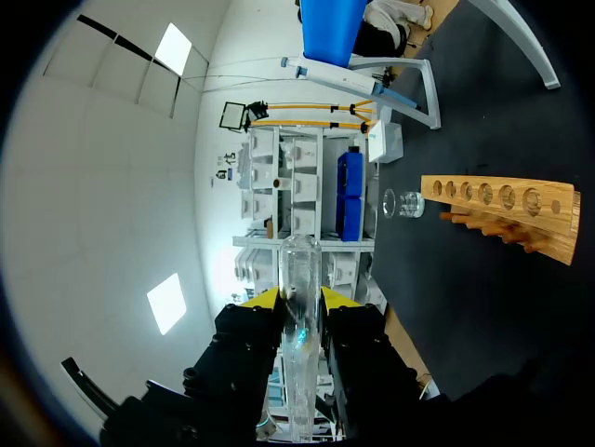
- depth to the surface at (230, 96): 220 centimeters
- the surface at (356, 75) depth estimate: 23 centimeters
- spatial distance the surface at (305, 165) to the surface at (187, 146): 164 centimeters
